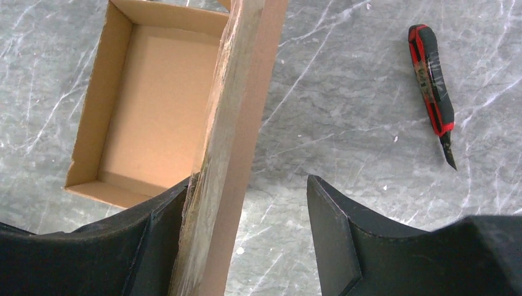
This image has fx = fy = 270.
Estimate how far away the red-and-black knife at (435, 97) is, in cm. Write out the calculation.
Actual size ≈ 18.4 cm
Opposite edges: (418, 25), (452, 166)
Size in pixels = sqrt((452 - 418)^2 + (166 - 25)^2) = 145 px
Depth = focal length * actual size / size in pixels = 270 * 18.4 / 145 = 34.3 cm
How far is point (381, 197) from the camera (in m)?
0.359
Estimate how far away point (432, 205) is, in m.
0.352
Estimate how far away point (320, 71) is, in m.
0.373
